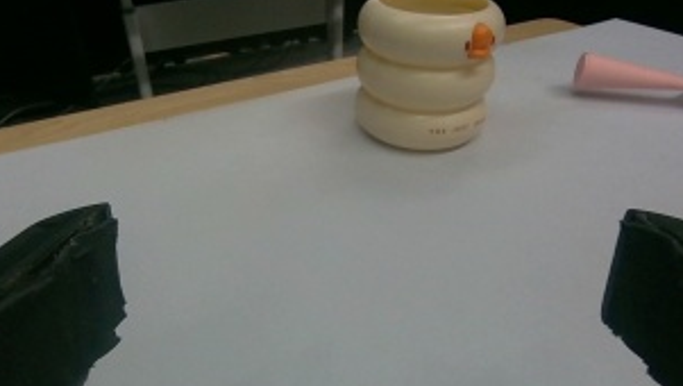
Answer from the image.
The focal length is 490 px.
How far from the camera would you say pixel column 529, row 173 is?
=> roughly 0.358 meters
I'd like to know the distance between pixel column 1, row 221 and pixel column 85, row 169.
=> roughly 0.069 meters
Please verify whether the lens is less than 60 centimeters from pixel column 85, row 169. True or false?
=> true
